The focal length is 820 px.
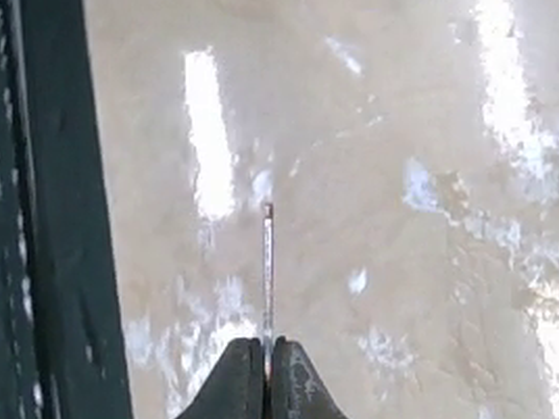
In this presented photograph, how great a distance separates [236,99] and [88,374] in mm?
141

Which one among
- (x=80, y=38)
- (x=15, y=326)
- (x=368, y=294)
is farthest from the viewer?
(x=80, y=38)

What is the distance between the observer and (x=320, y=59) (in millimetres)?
372

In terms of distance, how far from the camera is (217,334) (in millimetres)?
357

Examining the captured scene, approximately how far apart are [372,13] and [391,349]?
14.9 cm

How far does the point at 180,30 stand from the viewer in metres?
0.387

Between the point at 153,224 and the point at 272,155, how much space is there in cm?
6.2

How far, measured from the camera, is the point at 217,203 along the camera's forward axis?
1.208 ft

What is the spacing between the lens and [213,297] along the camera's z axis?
36.1 cm

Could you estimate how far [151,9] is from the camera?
39.2cm

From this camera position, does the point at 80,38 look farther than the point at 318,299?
Yes

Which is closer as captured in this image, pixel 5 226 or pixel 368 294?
pixel 368 294

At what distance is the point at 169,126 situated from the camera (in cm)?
38.0

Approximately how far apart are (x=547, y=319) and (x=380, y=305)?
6.8 centimetres

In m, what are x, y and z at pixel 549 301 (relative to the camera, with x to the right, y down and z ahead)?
(0.111, 0.038, 0.335)

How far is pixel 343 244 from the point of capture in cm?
35.5

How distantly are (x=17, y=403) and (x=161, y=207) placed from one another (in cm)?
11.0

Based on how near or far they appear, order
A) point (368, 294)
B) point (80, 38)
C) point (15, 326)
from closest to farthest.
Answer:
point (368, 294) → point (15, 326) → point (80, 38)

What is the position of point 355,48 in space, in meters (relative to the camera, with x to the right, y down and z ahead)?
(0.034, -0.071, 0.370)

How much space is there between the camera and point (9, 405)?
36.4cm

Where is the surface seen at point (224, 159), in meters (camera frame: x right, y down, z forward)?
(-0.025, -0.022, 0.372)

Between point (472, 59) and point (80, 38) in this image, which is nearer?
point (472, 59)

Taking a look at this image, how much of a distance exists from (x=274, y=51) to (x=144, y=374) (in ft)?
0.513
